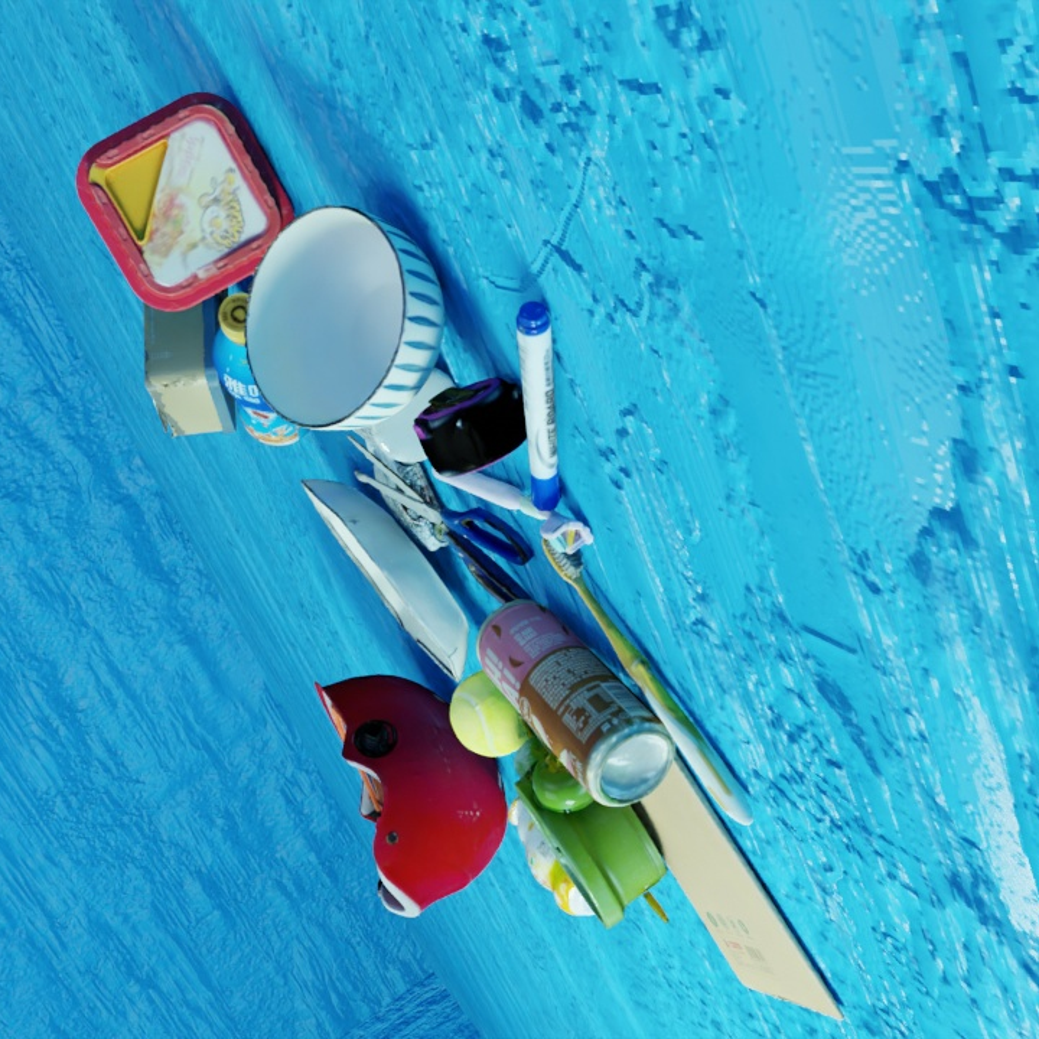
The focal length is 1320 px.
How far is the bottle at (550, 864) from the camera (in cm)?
103.9
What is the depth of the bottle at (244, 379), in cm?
97.9
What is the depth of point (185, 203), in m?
0.827
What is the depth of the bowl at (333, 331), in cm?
70.9
